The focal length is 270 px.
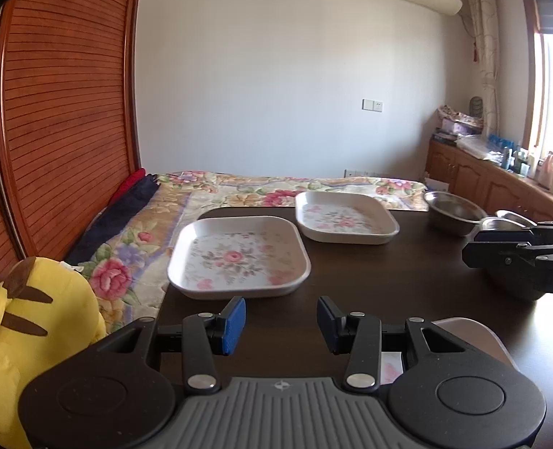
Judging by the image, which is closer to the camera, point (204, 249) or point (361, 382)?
point (361, 382)

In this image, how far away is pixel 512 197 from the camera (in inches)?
44.23

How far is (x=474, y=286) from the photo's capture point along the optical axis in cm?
27.1

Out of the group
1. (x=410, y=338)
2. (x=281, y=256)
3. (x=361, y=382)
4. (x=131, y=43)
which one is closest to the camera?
(x=361, y=382)

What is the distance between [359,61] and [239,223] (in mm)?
1984

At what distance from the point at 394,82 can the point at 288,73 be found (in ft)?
2.784

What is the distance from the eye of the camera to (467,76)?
1.704 m

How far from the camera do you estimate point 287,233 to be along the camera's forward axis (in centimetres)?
35.5

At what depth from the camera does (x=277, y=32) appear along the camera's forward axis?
1.631 meters

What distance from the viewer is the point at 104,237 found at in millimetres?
667

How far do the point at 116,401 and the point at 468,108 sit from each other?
2.773 meters

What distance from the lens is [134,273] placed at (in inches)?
24.26

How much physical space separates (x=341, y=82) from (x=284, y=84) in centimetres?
43.1

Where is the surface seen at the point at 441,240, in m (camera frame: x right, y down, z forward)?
(0.264, 0.021, 0.374)

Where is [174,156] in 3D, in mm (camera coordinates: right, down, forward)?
(-827, -559, 2027)

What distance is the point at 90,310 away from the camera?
411 mm

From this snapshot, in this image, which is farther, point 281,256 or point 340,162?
point 340,162

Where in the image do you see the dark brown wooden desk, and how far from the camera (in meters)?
(371, 279), 0.290 meters
